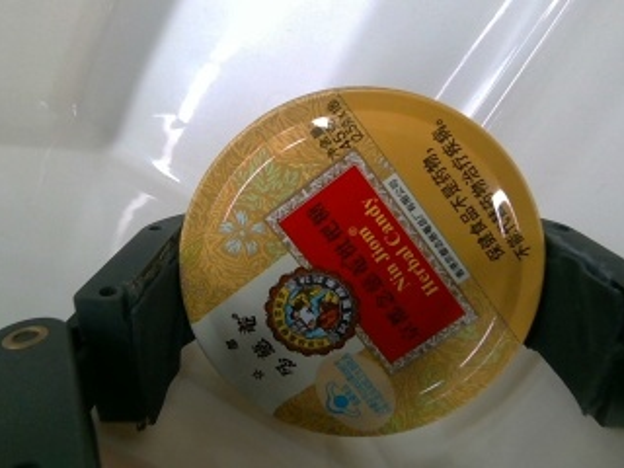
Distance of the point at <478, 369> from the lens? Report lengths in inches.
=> About 2.9 inches.
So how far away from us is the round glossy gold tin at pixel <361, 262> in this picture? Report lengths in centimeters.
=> About 6.9 centimeters.
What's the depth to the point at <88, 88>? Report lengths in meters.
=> About 0.171 meters.
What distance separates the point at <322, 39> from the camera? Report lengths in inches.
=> About 6.5 inches.
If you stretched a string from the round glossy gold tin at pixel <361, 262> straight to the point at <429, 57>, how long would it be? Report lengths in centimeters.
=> About 12.9 centimeters.
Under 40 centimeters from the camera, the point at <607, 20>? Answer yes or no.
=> Yes.
